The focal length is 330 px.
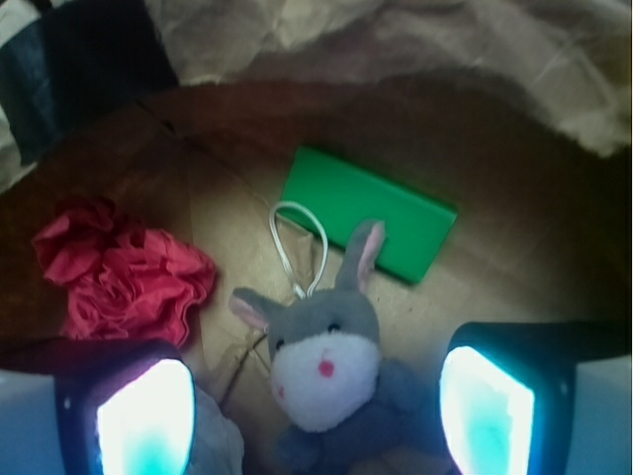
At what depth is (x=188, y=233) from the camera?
5.56 inches

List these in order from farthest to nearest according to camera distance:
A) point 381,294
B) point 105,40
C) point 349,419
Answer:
point 381,294, point 349,419, point 105,40

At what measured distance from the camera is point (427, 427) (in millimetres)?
93

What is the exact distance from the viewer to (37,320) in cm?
15.5

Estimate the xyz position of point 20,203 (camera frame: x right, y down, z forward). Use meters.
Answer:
(-0.149, -0.021, 0.162)

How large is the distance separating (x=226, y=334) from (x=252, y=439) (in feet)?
0.136

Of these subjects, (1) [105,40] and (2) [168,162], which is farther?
(2) [168,162]

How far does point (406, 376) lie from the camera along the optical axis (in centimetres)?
9.1

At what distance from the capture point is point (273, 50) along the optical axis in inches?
2.61

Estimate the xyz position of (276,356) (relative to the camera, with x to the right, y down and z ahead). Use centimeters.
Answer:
(-0.7, 3.3, 9.5)

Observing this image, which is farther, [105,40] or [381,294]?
[381,294]

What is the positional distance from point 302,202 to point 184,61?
6.2 cm

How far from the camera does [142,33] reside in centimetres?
6.2

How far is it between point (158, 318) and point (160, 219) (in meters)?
0.047

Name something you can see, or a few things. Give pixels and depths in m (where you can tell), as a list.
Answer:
- green block (368, 212): 0.113 m
- red paper (120, 278): 0.115 m
- grey stuffed mouse (321, 361)

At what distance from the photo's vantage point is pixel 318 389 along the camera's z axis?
3.30 inches

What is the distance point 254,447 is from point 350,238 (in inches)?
3.48

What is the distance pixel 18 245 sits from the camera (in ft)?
0.520
